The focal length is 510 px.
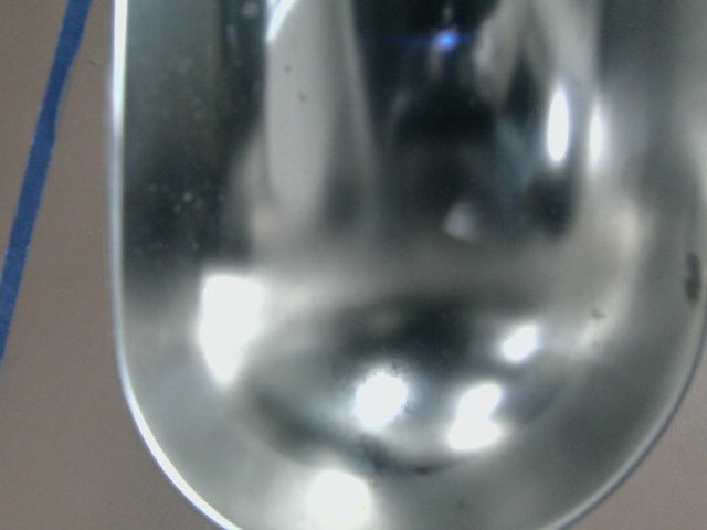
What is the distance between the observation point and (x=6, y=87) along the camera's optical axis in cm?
22.9

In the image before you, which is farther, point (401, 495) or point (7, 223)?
point (7, 223)

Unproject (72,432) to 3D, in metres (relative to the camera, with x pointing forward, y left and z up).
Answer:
(0.256, 0.142, -0.085)

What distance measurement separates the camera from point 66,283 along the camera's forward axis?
9.64 inches

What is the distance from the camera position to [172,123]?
0.170 meters

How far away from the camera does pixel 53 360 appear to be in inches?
9.84

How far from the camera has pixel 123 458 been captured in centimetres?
26.0

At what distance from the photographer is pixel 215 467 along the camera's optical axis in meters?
0.169

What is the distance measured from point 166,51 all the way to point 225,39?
0.025m

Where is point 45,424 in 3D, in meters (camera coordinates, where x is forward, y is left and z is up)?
(0.255, 0.155, -0.081)

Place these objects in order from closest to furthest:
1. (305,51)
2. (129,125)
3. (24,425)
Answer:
(129,125) → (305,51) → (24,425)

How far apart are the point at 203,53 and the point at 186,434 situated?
0.423ft

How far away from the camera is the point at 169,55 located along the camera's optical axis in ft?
0.541

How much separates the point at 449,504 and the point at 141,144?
15.9cm

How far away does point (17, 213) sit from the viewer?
0.780 ft

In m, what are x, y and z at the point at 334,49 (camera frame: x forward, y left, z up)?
(0.199, 0.008, 0.083)

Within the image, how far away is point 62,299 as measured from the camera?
0.246 meters

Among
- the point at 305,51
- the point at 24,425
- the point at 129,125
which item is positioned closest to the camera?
the point at 129,125

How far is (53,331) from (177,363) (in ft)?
0.370

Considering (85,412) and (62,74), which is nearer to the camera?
(62,74)

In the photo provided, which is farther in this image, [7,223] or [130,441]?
[130,441]

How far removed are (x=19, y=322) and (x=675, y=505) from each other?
14.38 inches

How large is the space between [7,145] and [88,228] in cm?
5.1
